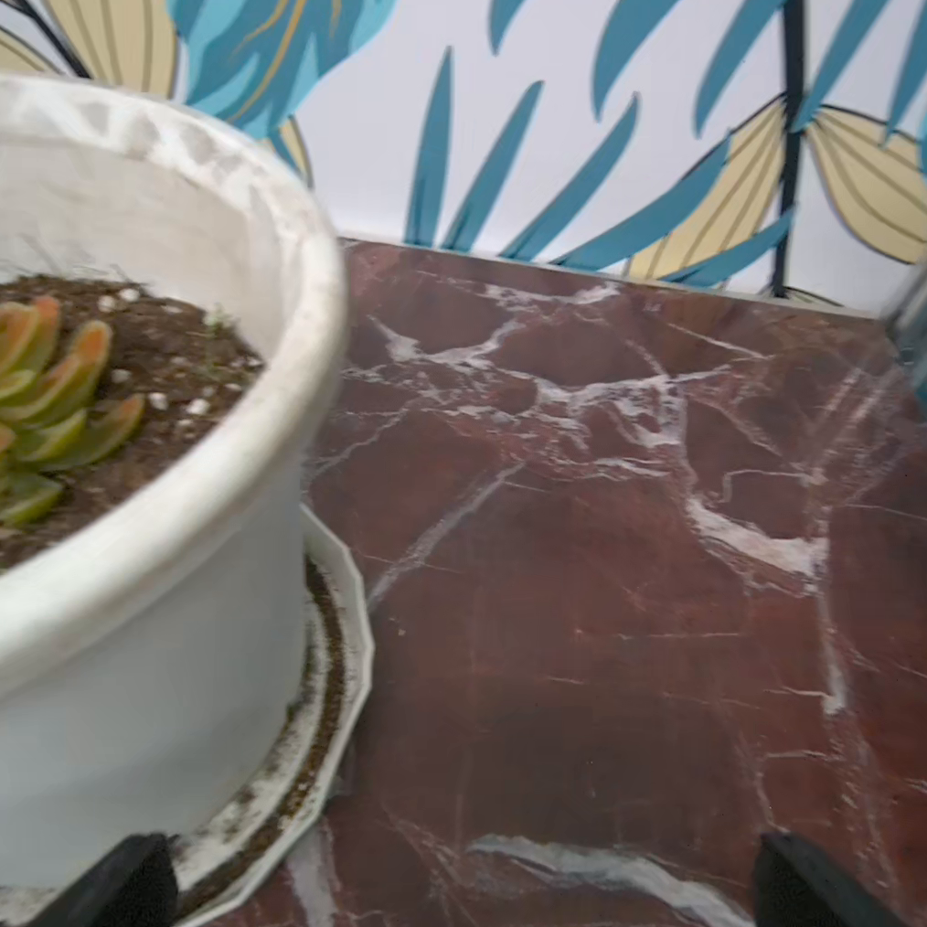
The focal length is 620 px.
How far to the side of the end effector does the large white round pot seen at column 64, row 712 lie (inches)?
2.6 to the left

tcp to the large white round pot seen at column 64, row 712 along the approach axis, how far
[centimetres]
1.4

